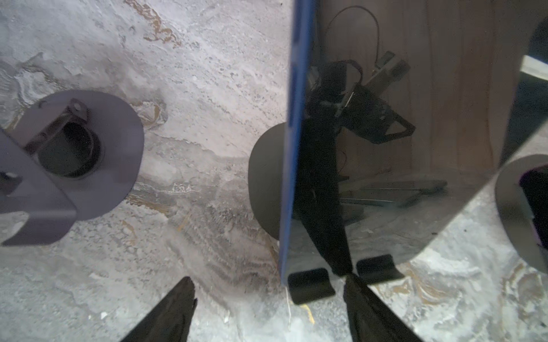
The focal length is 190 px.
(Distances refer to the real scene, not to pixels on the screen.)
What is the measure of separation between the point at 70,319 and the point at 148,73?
154mm

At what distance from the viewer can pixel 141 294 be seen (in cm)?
11.7

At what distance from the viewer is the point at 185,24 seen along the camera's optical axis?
0.150 metres

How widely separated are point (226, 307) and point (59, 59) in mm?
199

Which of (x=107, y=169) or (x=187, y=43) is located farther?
(x=187, y=43)

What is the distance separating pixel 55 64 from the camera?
0.137m

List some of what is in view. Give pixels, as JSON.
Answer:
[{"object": "blue phone", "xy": [386, 148]}]

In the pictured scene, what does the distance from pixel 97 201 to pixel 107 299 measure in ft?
0.186

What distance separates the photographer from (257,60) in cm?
15.0

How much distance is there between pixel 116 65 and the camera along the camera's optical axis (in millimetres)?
140

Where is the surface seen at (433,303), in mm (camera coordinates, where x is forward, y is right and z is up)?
(130, 112, -80)

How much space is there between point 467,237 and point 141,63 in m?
0.266

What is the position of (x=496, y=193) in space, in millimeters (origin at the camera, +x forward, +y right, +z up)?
(148, 175, -11)

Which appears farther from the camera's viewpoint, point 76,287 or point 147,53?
point 147,53

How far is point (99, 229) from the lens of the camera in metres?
0.121

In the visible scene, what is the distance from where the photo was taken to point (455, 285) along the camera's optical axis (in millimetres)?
133

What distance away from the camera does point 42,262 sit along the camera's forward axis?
4.56 inches
